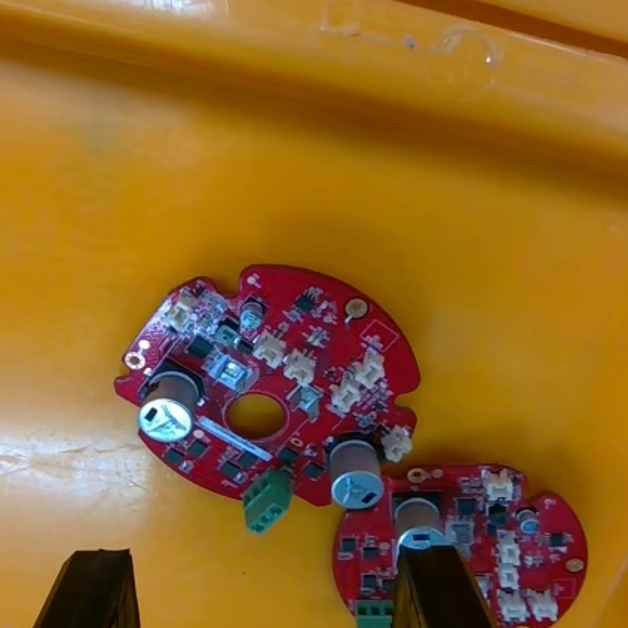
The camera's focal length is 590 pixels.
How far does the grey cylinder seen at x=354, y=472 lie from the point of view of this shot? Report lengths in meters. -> ~0.18 meters
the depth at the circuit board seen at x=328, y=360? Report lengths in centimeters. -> ~18 centimeters
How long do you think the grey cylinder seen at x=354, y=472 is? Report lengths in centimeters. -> ~2 centimeters
